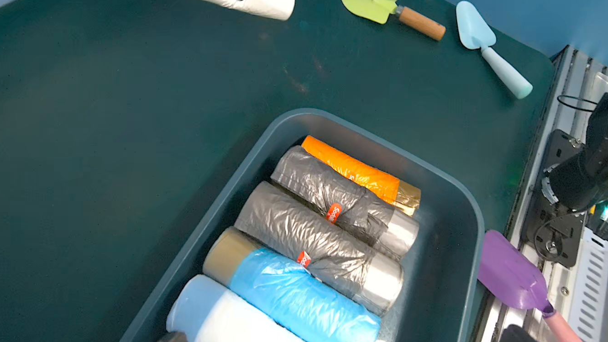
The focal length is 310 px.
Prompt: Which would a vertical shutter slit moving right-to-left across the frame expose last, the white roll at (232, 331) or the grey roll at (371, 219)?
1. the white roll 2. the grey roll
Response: 1.

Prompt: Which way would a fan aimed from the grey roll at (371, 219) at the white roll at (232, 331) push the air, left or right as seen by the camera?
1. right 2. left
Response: 2.

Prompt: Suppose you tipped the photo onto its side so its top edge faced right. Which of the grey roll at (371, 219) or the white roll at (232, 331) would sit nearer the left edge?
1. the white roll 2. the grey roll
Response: 1.

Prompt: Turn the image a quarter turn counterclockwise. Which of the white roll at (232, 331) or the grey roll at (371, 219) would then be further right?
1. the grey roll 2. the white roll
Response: 2.

